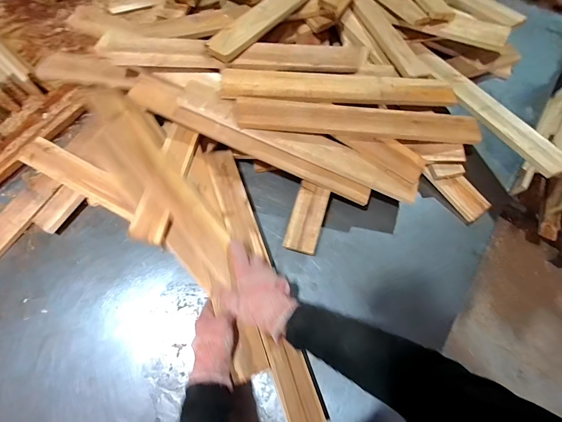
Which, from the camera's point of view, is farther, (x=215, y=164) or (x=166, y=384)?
(x=215, y=164)

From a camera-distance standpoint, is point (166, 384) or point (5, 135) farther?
point (5, 135)

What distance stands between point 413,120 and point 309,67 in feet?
0.791

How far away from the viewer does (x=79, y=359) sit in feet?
1.652

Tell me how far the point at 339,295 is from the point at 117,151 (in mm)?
513

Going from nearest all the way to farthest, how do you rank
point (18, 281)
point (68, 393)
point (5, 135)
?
point (68, 393) < point (18, 281) < point (5, 135)

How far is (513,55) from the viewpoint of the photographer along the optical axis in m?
0.744

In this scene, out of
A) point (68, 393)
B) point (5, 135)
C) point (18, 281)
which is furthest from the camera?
point (5, 135)

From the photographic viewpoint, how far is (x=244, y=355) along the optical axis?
453 millimetres

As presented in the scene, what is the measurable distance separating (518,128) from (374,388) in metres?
0.599

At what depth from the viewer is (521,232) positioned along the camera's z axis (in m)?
1.407

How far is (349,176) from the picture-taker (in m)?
0.563

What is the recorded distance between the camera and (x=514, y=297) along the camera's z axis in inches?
50.92

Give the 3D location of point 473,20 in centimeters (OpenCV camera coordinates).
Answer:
(49.0, -48.6, 74.7)

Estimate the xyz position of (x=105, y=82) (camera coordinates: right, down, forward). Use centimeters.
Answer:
(-35.4, -25.9, 56.6)

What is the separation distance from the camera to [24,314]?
0.520 meters

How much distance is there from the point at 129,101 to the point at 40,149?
0.636ft

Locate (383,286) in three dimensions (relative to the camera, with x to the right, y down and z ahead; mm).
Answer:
(204, 150, 575)

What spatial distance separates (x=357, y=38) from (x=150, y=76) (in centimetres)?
49.5

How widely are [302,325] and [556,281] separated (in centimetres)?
156.2

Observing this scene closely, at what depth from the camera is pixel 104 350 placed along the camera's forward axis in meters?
0.513

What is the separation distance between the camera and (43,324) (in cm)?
51.8
